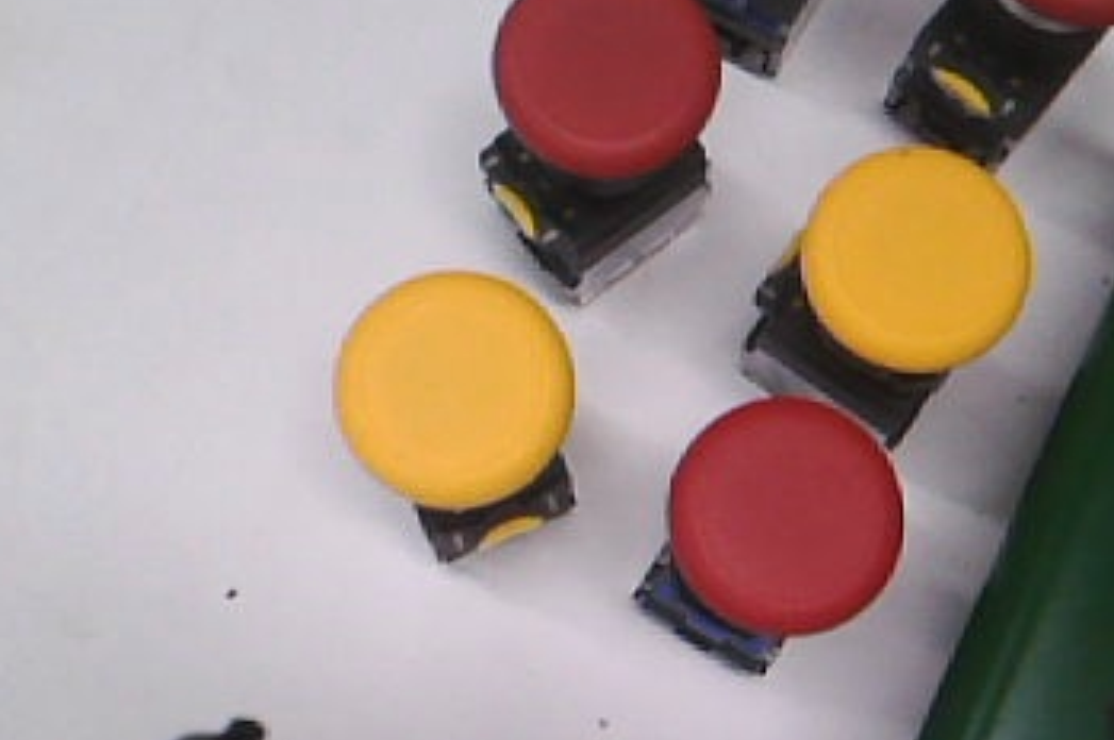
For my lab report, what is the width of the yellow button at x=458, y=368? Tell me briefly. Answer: About 3.8 cm across.
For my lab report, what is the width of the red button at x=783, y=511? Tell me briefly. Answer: About 3.7 cm across.
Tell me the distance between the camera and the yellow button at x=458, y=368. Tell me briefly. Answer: Roughly 25.0 cm.
